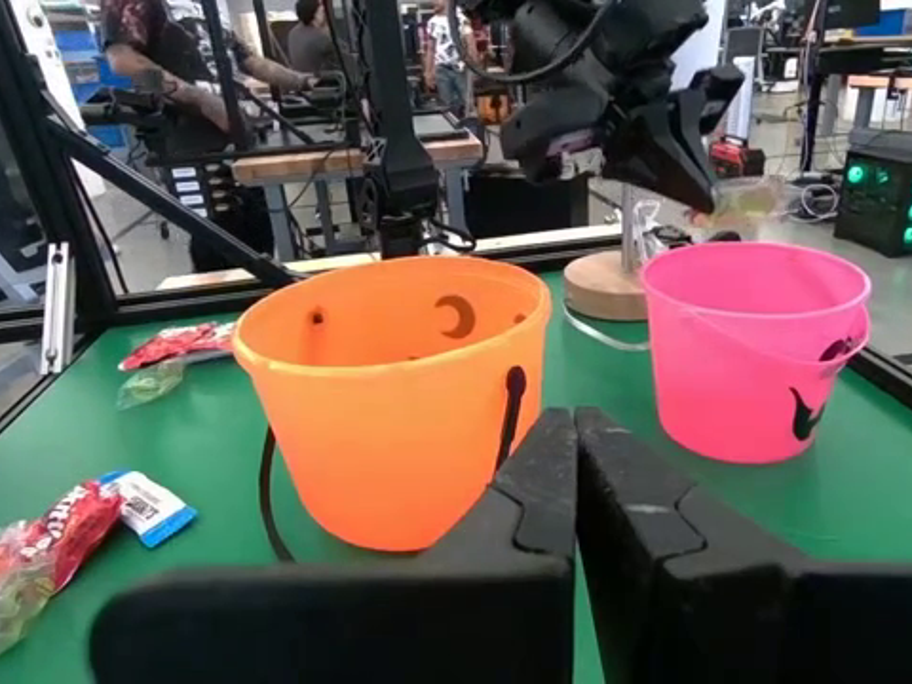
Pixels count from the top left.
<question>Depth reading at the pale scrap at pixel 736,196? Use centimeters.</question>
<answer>40.1 centimetres</answer>
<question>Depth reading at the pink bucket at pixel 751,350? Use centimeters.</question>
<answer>36.4 centimetres</answer>
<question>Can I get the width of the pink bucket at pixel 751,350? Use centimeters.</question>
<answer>12.4 centimetres</answer>
